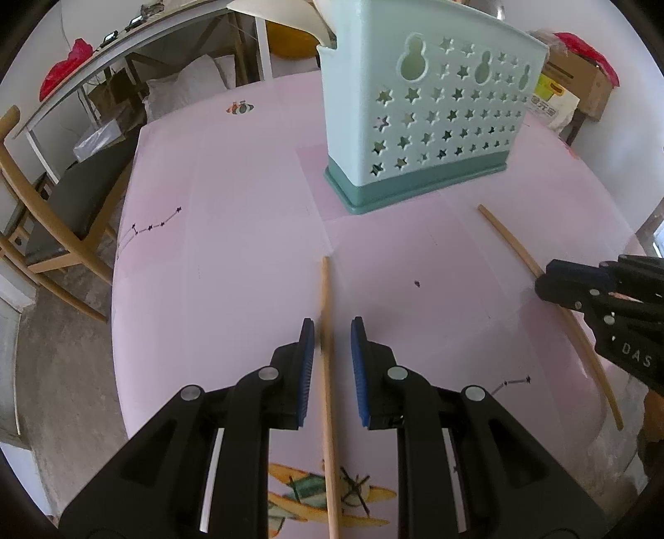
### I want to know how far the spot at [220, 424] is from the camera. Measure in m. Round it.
0.06 m

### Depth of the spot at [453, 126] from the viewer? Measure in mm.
141 mm

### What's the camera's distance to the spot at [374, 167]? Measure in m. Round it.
0.15 m

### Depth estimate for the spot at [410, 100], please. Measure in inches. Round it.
4 in

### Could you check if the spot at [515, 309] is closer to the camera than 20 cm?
yep

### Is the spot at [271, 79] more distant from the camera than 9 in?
yep

